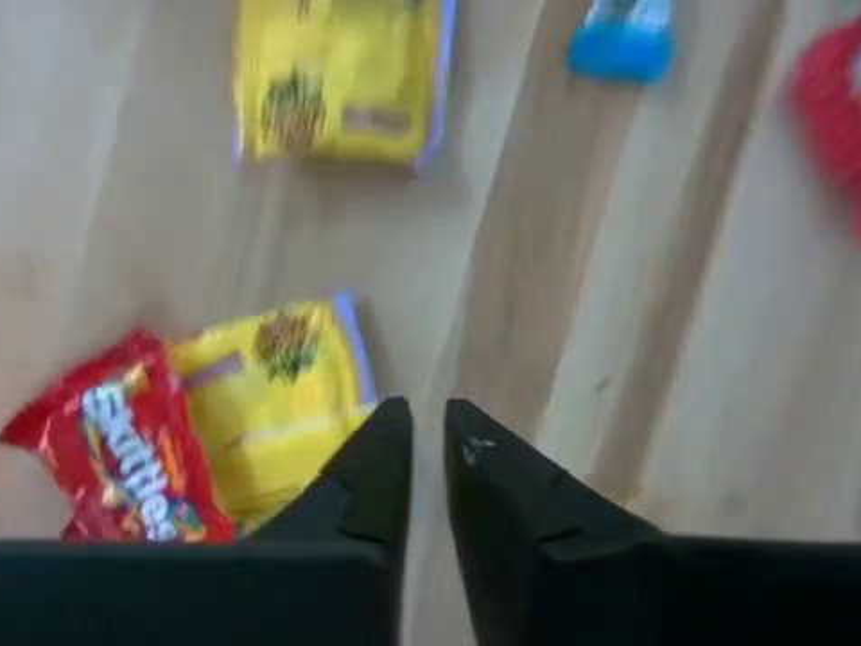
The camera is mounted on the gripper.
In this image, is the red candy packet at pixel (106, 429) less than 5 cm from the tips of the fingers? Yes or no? no
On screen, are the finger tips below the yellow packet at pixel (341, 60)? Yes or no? Yes.
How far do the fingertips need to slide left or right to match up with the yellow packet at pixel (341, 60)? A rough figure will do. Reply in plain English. Best guess: 2 cm left.
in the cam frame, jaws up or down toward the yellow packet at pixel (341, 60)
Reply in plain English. Move up in the image.
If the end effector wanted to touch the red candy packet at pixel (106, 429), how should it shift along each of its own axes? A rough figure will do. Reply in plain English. Move the gripper 10 cm left, 4 cm down and 7 cm forward.
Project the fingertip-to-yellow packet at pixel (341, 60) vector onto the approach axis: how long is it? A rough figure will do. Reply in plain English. Around 11 cm to go.
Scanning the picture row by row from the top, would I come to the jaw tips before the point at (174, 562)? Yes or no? Yes.
